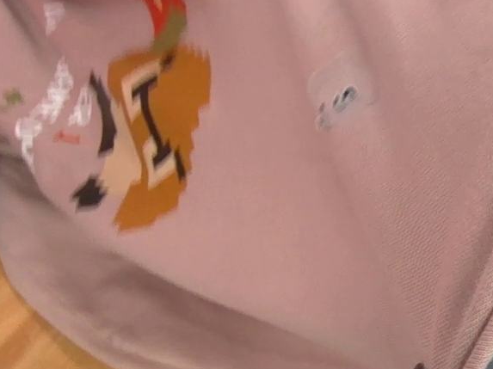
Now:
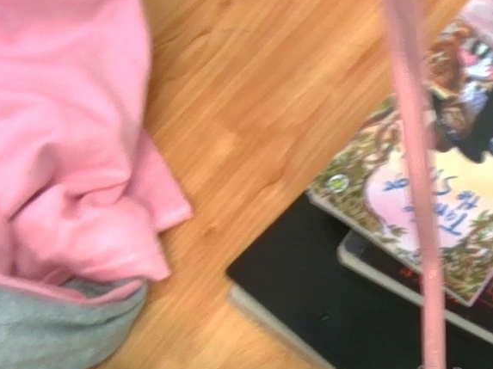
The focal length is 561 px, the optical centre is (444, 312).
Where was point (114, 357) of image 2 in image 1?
out of view
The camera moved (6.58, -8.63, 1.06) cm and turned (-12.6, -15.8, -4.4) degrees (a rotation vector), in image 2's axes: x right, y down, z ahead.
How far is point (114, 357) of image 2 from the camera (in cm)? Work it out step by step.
Same point in image 1: out of view, so can't triangulate
Depth by eye ~ 36.5 cm
